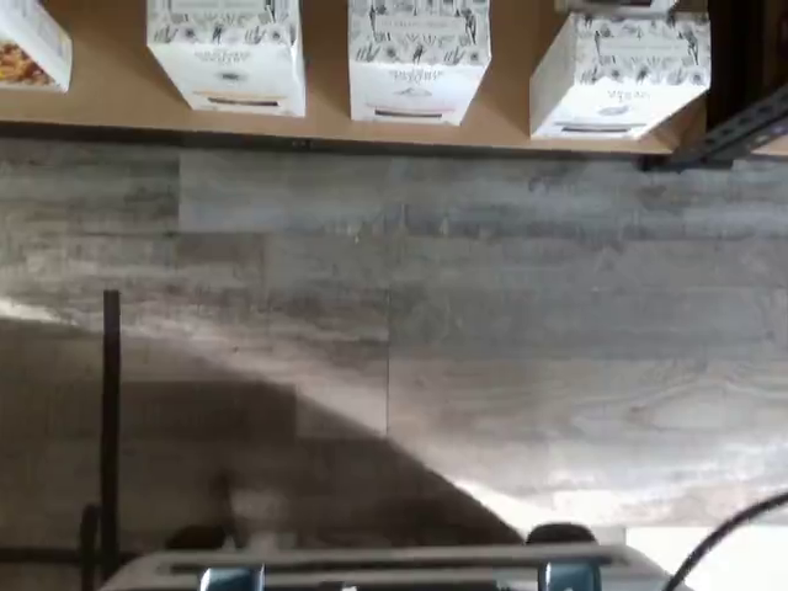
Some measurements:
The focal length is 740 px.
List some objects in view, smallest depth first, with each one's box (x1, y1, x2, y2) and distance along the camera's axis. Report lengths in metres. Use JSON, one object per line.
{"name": "white cardboard box", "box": [348, 0, 491, 126], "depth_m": 0.634}
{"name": "white cardboard box", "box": [531, 14, 712, 139], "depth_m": 0.639}
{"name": "white cardboard box", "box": [148, 0, 307, 117], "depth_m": 0.647}
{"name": "white cardboard box", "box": [0, 0, 73, 92], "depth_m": 0.711}

